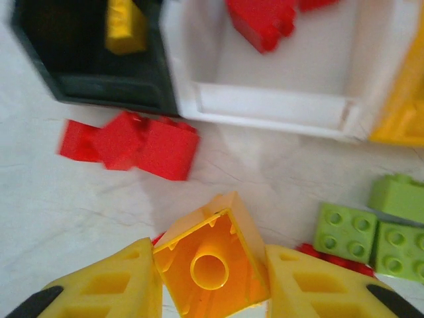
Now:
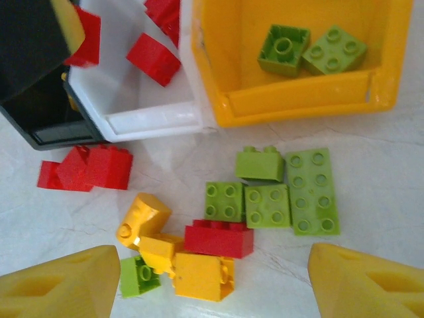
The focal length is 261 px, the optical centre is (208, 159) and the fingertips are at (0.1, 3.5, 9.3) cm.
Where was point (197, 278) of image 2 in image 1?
out of view
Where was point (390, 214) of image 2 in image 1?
out of view
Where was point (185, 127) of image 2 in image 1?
[315, 128]
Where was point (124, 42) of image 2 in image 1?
out of view
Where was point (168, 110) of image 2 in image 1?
[302, 100]
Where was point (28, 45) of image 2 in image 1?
out of view
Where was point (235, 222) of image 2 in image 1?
[363, 264]
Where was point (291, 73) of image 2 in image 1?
out of view
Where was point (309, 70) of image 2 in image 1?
out of view
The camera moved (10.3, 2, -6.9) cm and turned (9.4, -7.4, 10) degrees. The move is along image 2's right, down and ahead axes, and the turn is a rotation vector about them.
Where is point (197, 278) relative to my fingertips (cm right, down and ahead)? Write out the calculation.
In image 1: out of view, so can't triangulate
Depth by eye ≈ 19.5 cm
Right of the camera = (x - centre x) · depth / focal length = (197 - 208) · 19.5 / 261 = -0.8 cm
Down from the camera = (y - centre y) · depth / focal length = (278 - 159) · 19.5 / 261 = 8.9 cm
Offset = (right, down, depth) - fingertips = (-0.8, 8.9, 19.5) - (0.1, 3.5, 9.3) = (-0.9, 5.4, 10.2) cm
Between the fingers? no
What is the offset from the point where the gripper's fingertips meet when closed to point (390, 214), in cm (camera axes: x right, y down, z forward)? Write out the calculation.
In image 1: out of view, so can't triangulate
Depth by eye ≈ 17.6 cm
Right of the camera = (x - centre x) · depth / focal length = (390 - 208) · 17.6 / 261 = 12.3 cm
Down from the camera = (y - centre y) · depth / focal length = (214 - 159) · 17.6 / 261 = 3.7 cm
Offset = (right, down, depth) - fingertips = (12.3, 3.7, 17.6) - (0.1, 3.5, 9.3) = (12.2, 0.2, 8.3) cm
Between the fingers? no
